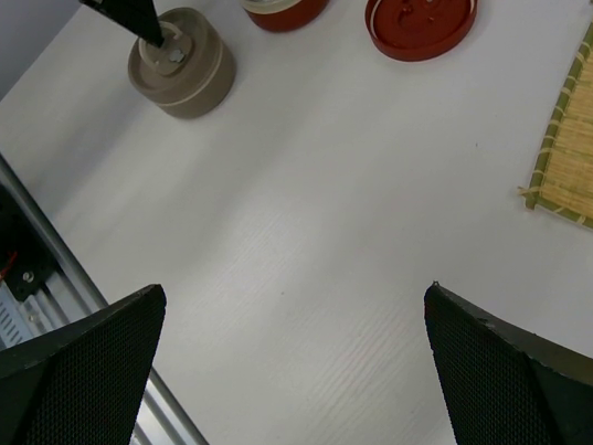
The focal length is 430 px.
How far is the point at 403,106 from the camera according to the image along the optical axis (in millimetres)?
449

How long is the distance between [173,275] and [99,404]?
0.399 meters

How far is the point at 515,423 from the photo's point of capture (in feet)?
0.281

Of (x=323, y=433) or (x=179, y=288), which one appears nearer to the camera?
(x=323, y=433)

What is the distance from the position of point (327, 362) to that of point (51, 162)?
0.491m

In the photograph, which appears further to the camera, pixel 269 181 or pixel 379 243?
pixel 269 181

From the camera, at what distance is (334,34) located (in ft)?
1.671

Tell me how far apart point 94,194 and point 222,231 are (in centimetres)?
20.9

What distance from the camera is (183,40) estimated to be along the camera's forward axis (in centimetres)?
50.0

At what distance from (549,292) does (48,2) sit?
84.8 cm

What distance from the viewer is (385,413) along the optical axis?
1.208ft

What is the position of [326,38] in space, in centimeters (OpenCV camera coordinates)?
(3.5, -21.7, 51.2)

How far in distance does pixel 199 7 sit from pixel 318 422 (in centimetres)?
55.0

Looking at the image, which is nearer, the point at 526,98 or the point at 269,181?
the point at 526,98

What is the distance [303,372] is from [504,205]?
239 mm

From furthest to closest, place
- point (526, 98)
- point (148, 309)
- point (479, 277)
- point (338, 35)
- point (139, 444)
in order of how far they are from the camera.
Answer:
point (338, 35) → point (139, 444) → point (526, 98) → point (479, 277) → point (148, 309)

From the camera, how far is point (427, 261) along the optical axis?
1.292ft

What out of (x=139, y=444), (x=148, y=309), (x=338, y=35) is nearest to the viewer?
(x=148, y=309)

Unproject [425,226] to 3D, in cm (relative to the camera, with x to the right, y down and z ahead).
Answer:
(12.1, 0.4, 40.4)

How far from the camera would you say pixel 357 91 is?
0.475 meters

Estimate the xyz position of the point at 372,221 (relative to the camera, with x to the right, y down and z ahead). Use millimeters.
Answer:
(75, -1, 424)

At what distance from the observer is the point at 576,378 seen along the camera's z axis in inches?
2.85

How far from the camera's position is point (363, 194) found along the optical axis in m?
0.436
